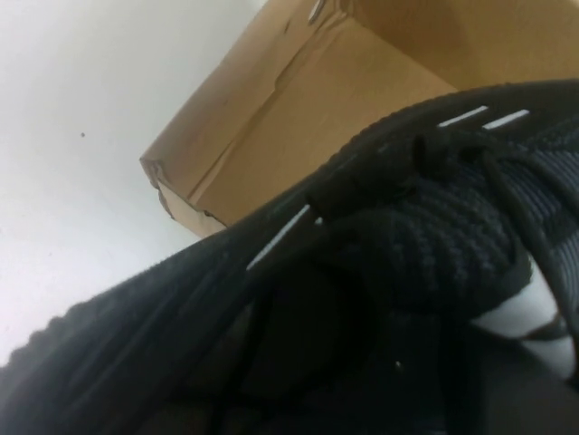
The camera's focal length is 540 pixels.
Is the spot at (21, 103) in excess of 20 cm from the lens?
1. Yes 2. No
1.
